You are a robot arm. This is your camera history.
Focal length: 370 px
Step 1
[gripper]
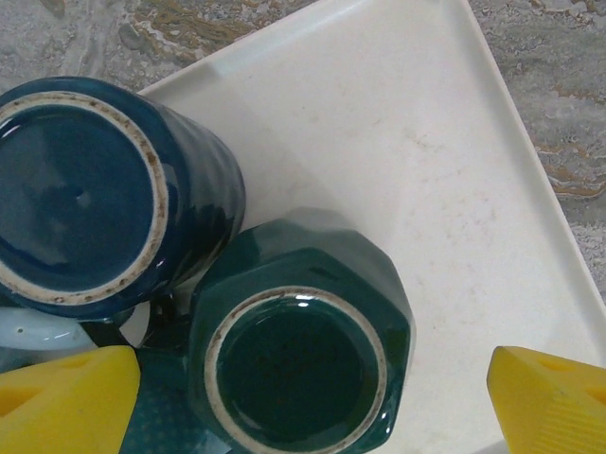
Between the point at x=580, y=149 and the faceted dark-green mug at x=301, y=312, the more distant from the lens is the point at x=580, y=149.
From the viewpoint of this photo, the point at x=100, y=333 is fourteen centimetres away.
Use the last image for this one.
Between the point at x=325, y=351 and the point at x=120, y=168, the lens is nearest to the point at x=325, y=351.
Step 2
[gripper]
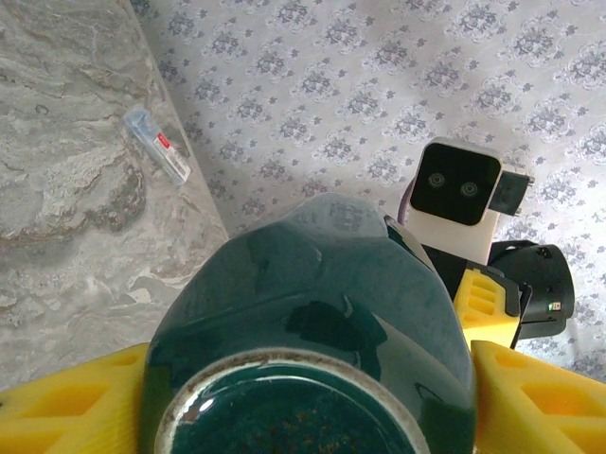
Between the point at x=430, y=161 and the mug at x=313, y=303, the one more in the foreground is the mug at x=313, y=303.
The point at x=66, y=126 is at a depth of forty-two centimetres.
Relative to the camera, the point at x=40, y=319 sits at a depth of thirty-four centimetres.
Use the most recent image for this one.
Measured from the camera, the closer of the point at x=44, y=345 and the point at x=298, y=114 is the point at x=44, y=345.
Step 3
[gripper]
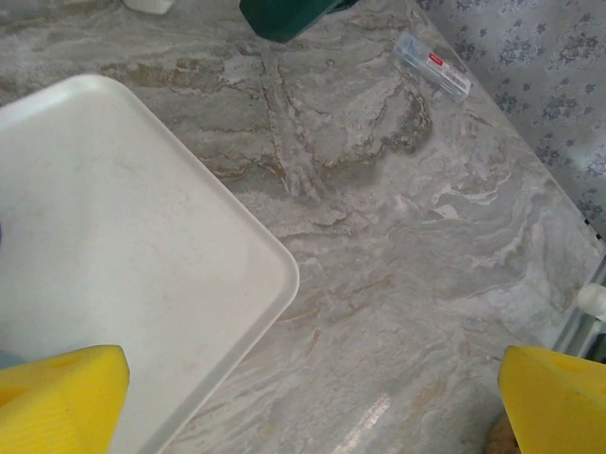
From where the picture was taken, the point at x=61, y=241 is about twenty-eight centimetres away.
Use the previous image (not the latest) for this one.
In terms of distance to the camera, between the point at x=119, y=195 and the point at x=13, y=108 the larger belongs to the point at x=119, y=195.
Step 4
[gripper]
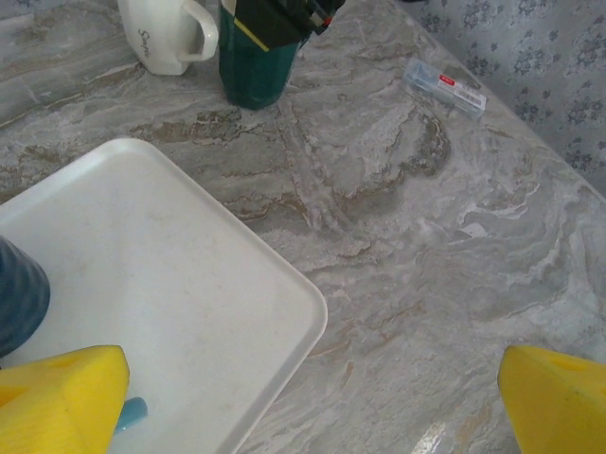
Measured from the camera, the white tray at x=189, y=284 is thirty-two centimetres away.
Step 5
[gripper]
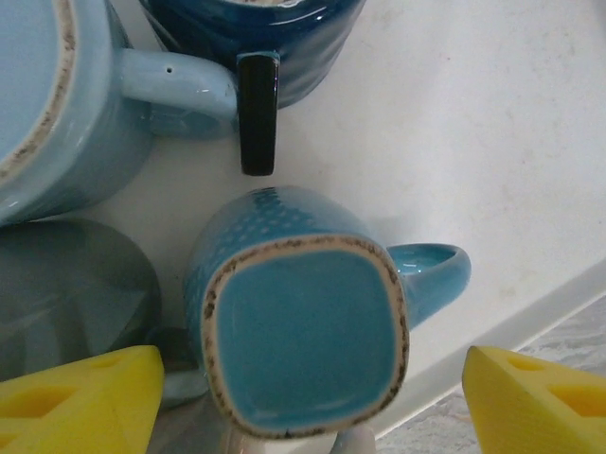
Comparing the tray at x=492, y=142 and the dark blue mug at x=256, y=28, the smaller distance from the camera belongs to the dark blue mug.
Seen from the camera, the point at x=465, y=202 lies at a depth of twenty centimetres.
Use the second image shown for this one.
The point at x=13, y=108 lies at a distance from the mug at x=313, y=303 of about forty-five centimetres.
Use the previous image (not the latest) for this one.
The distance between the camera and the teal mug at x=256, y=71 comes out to thirty-six centimetres.
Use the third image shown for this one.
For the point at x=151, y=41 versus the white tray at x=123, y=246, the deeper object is the point at x=151, y=41.
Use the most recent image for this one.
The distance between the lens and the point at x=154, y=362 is nine centimetres.
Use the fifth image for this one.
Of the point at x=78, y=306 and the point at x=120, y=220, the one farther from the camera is the point at x=120, y=220.
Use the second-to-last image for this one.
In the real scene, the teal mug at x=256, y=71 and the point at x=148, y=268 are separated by twenty-one centimetres, point to point.
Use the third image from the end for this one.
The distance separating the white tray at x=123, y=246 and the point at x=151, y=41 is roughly twenty-two centimetres.
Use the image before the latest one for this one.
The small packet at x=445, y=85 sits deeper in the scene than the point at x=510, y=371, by forty-three centimetres.
